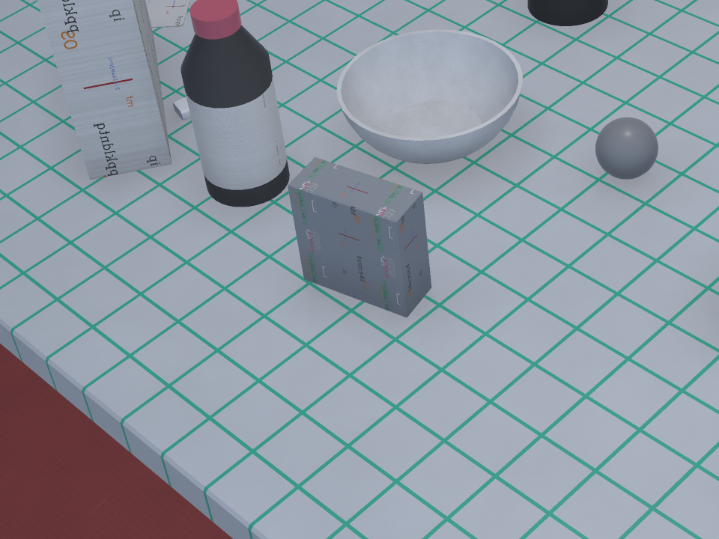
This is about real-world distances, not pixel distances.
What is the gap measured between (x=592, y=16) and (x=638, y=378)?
35.7cm

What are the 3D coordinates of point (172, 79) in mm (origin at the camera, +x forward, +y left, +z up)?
(1092, 138, 140)

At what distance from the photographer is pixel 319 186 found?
0.862 m

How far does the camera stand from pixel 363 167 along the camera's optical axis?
995 millimetres

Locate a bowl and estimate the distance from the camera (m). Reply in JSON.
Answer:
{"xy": [430, 94], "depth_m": 1.034}

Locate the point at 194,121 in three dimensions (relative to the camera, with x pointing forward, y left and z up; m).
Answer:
(0.946, 0.106, 0.095)

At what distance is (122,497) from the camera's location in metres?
1.624

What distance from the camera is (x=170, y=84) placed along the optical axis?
1.088 metres

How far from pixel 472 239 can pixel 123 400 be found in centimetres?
24.0

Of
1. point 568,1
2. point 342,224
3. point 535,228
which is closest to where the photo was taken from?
point 342,224

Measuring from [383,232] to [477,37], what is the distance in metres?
0.228

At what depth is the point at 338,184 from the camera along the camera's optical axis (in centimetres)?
86.2

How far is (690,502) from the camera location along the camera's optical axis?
2.516 ft

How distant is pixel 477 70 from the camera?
3.355 ft

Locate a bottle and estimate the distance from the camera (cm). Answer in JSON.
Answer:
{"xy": [234, 108], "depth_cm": 92.2}

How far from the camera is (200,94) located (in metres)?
0.920

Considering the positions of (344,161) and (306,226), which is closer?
(306,226)

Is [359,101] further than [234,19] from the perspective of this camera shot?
Yes

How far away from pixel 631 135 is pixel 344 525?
32.2 centimetres
